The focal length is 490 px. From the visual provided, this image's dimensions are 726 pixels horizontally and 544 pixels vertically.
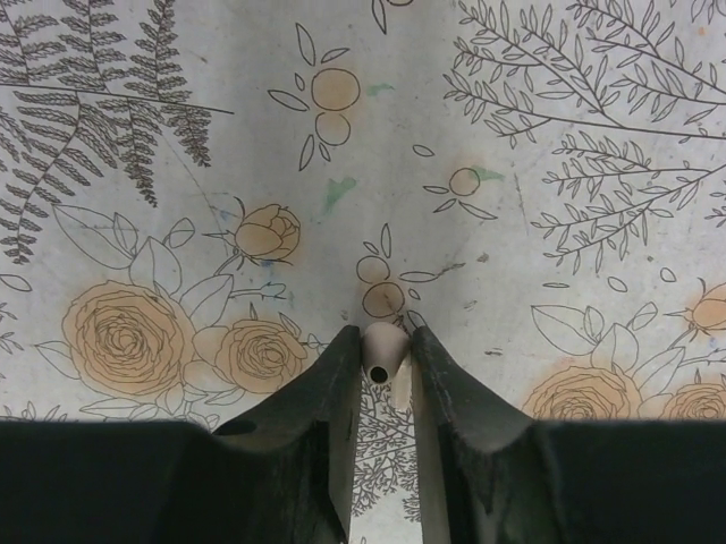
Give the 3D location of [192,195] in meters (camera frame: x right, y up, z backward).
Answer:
(-0.048, 0.021, -0.140)

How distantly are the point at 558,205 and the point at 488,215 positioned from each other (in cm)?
2.0

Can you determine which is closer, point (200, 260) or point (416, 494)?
point (200, 260)

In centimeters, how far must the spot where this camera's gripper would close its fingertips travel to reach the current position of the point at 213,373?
5.6

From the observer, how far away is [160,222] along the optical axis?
143 millimetres

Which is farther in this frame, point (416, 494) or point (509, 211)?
point (416, 494)

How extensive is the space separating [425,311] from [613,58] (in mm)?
86

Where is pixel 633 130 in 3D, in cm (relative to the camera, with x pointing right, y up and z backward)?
(7.5, 3.9, -13.1)

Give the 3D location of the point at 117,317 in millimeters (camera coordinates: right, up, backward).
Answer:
(-75, -14, -153)

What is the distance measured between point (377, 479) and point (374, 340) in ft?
0.179

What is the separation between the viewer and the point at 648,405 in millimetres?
157

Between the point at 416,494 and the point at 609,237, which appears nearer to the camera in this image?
the point at 609,237

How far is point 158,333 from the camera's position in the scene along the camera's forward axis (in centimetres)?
15.4

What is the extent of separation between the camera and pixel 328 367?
0.107 metres

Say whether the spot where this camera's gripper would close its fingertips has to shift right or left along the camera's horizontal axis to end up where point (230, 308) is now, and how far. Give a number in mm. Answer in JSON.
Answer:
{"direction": "left", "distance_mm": 47}

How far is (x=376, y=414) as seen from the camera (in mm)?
161

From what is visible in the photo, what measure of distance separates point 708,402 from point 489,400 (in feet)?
0.387

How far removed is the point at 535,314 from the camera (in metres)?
0.149

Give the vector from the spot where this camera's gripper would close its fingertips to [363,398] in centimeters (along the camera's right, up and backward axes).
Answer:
(-0.7, -2.1, -1.0)

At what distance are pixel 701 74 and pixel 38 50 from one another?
0.572 feet

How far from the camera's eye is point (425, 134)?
13.3 centimetres

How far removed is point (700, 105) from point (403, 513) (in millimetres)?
160

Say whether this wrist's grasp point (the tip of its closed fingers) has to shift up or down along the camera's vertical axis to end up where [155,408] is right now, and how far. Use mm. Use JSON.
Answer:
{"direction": "down", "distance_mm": 25}

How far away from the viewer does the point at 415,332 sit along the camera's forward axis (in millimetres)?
135

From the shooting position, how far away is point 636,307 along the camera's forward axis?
5.78 inches
